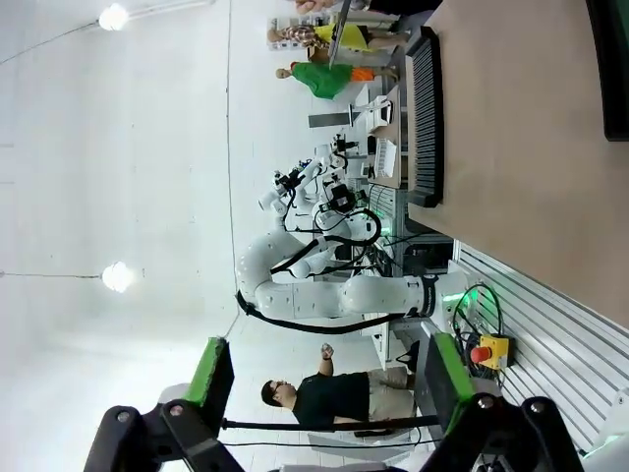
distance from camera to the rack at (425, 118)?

around 895 mm

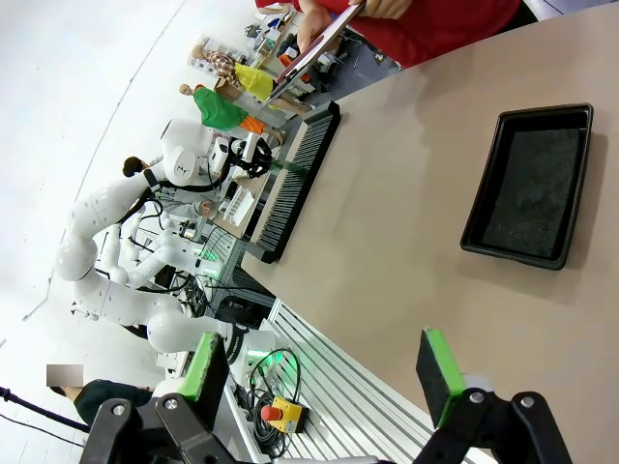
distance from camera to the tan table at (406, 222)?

around 528 mm

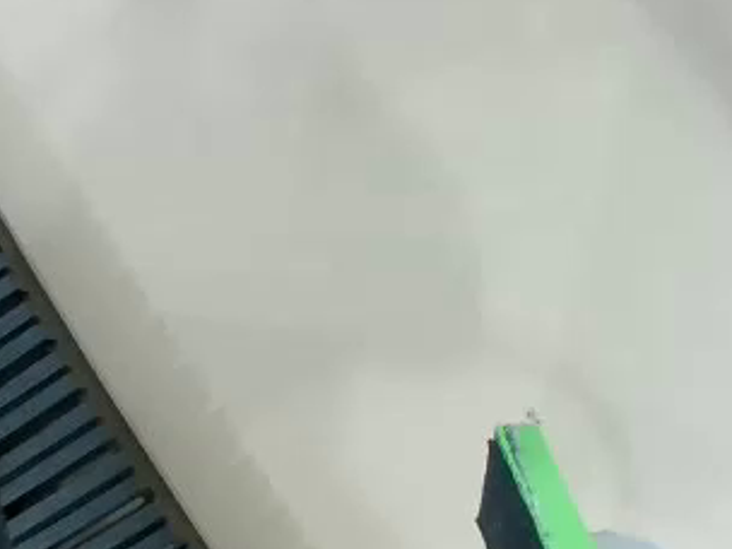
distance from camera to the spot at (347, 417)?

around 242 mm

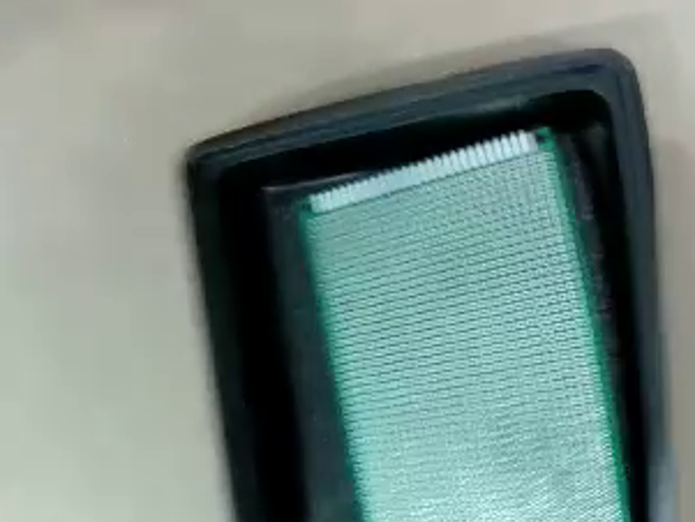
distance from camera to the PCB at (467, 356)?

around 237 mm

